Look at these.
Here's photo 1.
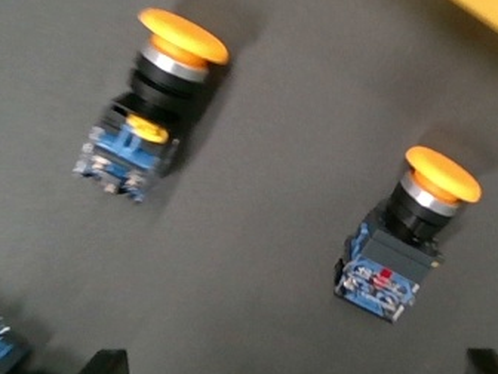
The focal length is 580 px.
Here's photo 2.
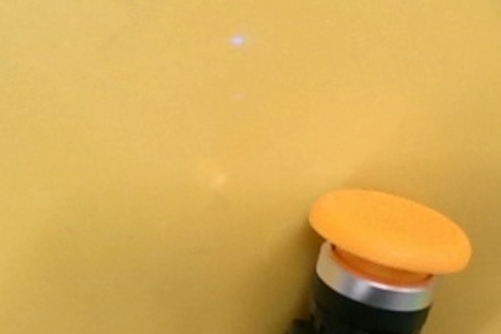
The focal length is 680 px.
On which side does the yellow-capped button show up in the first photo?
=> right
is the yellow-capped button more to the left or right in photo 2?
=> right
